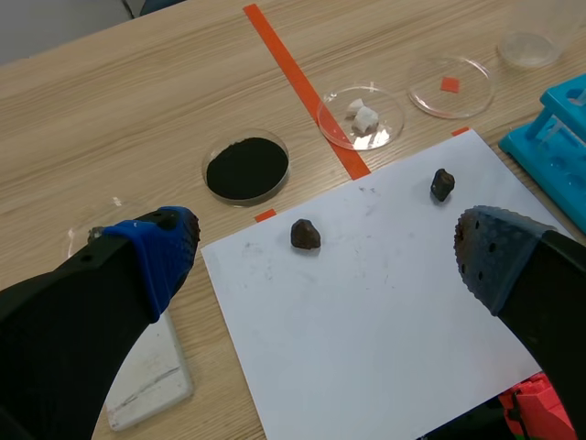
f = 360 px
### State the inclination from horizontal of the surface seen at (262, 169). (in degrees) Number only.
1

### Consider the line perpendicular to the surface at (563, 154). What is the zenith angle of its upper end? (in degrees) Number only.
8

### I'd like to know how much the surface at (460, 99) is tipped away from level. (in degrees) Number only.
0

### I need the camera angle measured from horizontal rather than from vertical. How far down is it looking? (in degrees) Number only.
61

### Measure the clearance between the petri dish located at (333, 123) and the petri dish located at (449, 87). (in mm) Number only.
17

